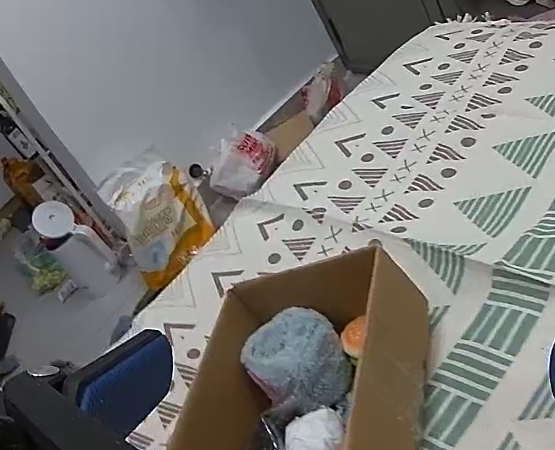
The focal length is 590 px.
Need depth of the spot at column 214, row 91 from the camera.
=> The spot at column 214, row 91 sits about 1.689 metres away.
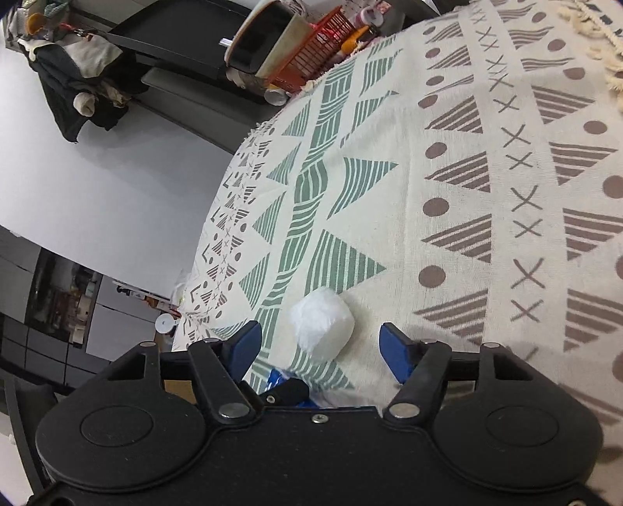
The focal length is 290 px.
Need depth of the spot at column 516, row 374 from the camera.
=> The spot at column 516, row 374 sits about 0.069 metres away.
